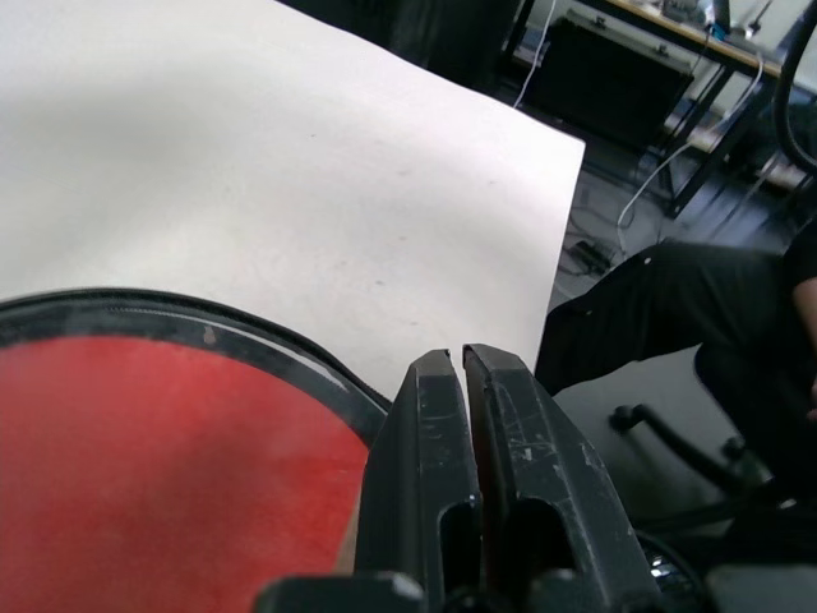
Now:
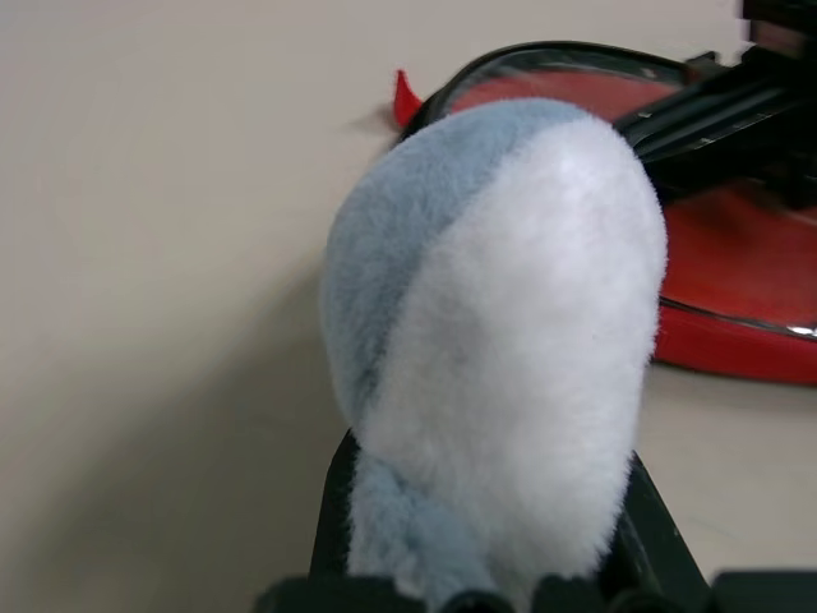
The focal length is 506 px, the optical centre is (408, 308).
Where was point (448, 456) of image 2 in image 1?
out of view
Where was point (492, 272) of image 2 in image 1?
out of view
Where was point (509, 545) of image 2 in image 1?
out of view
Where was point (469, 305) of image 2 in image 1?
out of view
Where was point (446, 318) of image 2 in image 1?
out of view
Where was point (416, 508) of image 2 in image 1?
out of view
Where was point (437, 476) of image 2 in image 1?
out of view
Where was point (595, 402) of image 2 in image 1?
out of view
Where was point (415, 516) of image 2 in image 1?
out of view
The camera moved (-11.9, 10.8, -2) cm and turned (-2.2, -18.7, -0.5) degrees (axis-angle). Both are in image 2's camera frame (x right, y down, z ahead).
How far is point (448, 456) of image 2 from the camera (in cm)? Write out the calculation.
Same point in image 1: out of view, so can't triangulate
Depth ≈ 5.9 cm
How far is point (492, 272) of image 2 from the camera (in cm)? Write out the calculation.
Same point in image 1: out of view, so can't triangulate
Depth ≈ 5.9 cm
